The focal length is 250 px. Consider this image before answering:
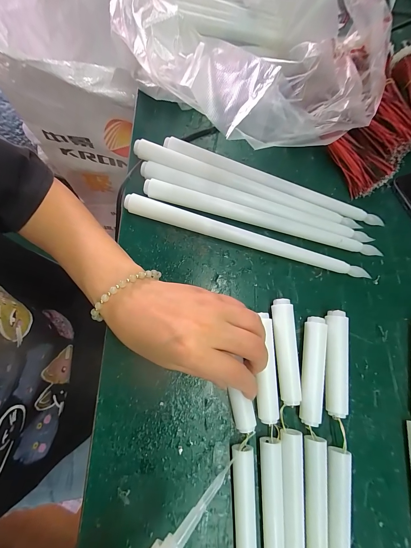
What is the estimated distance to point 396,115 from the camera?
268 mm

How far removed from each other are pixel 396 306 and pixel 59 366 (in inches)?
16.48

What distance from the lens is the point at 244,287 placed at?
0.247 meters

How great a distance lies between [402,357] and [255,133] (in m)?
0.246

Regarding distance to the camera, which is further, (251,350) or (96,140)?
(96,140)

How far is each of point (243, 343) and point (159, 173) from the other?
196mm

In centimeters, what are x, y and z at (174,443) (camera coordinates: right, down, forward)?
(-2.6, 14.0, 20.2)

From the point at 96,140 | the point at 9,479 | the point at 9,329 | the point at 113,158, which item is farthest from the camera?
the point at 113,158

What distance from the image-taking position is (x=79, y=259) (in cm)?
20.9

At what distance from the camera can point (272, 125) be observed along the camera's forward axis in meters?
0.205

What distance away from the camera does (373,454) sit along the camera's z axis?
20.5 cm

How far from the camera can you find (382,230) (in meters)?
0.267

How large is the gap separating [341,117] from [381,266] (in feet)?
0.502

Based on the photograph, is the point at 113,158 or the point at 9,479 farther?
the point at 113,158

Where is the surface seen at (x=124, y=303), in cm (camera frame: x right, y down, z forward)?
(-6.3, 2.2, 18.9)

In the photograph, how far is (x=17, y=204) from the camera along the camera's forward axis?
217 millimetres

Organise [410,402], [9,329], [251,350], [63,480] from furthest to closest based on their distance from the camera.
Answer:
[63,480]
[9,329]
[410,402]
[251,350]

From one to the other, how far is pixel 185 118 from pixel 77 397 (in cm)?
42.9

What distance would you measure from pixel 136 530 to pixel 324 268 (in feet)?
0.883

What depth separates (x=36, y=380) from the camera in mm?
299

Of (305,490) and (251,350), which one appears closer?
(251,350)

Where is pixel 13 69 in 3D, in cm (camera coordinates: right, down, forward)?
(-27.4, -29.3, 35.1)

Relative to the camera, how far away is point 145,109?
314 mm
